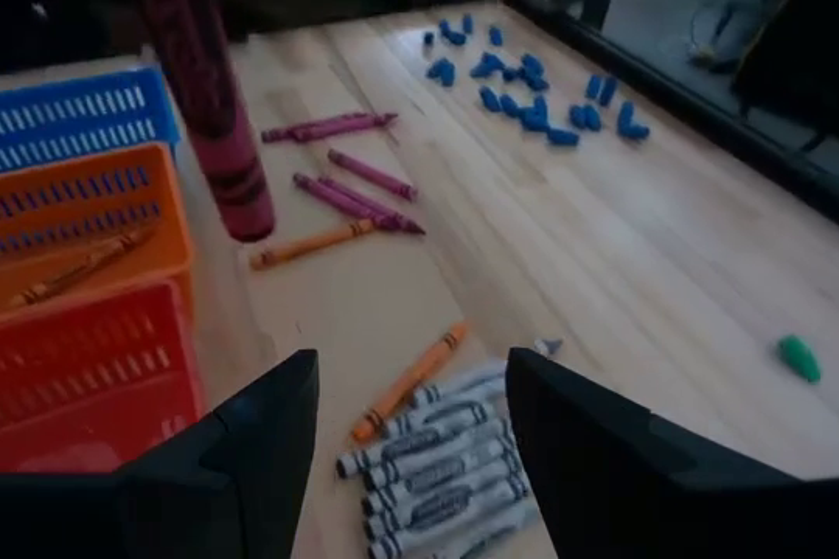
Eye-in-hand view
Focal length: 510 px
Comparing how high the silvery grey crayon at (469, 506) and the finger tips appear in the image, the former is lower.
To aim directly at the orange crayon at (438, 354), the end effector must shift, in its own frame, down.
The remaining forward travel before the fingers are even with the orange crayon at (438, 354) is 14.1 centimeters.
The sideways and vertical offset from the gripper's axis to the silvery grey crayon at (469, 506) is 3.3 centimeters right and 10.9 centimeters down.
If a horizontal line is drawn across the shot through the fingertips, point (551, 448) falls below it.
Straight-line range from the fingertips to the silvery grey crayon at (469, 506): 13.4 centimeters.
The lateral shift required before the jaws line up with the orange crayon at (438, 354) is 2.7 centimeters right.
